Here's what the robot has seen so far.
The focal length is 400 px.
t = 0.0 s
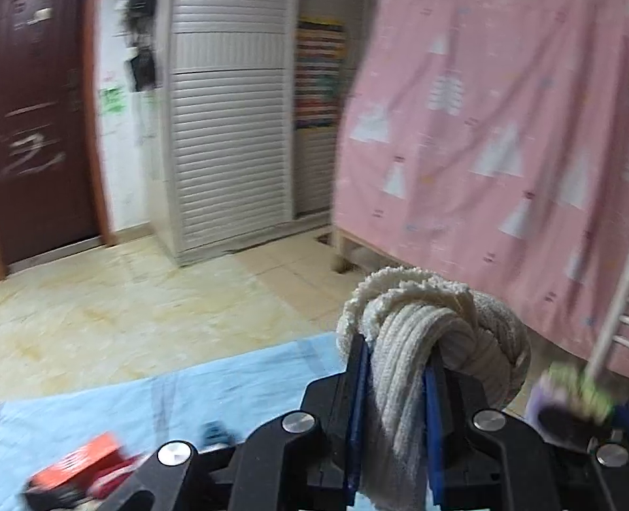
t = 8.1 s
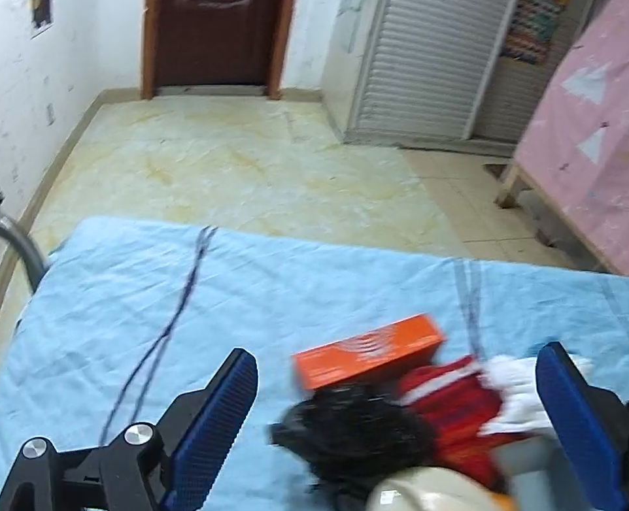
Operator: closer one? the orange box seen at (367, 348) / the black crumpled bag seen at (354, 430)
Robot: black crumpled bag
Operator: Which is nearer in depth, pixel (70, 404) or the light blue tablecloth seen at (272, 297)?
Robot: pixel (70, 404)
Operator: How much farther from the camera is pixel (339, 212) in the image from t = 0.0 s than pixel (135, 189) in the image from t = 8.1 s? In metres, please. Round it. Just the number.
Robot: 0.4
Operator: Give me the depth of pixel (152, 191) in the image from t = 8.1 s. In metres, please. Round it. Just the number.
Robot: 1.6
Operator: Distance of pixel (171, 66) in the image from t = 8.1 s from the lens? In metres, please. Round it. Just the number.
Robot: 2.2
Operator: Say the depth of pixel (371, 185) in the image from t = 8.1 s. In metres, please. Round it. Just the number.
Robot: 1.8
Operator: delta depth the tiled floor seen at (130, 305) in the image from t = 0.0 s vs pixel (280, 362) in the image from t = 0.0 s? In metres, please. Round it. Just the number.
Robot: 1.4
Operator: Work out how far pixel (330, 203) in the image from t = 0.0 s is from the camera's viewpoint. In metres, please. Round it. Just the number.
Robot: 2.7
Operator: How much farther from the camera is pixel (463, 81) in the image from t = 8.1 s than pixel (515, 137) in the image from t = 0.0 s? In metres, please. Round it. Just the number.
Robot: 0.7
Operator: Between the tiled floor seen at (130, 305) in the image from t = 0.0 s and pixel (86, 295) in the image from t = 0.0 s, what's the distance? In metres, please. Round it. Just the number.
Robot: 0.3
